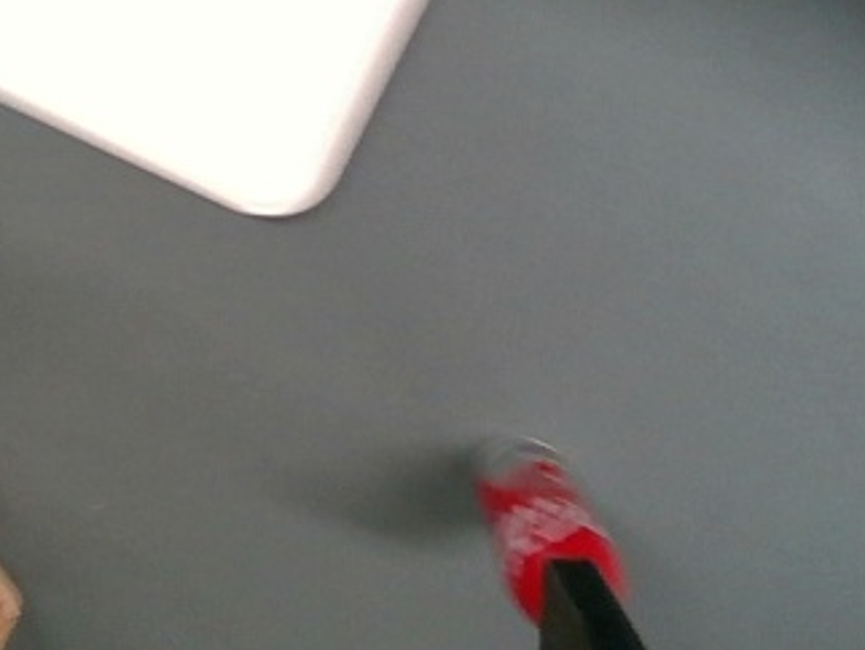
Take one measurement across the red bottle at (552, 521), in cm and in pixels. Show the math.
Actual span ~ 4.8 cm
Endpoints: (495, 540), (587, 510)
Span in the image = sqrt((587 - 495)**2 + (540 - 510)**2) = 97 px
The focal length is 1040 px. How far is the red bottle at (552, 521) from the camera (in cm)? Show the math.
Distance from the camera = focal length * actual span / span in the image = 1040 * 4.8 / 97 = 51.5 cm
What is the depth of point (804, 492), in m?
0.595
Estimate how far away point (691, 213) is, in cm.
56.9
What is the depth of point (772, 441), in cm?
59.0
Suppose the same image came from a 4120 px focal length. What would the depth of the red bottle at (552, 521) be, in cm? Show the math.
Distance from the camera = focal length * actual span / span in the image = 4120 * 4.8 / 97 = 203.9 cm
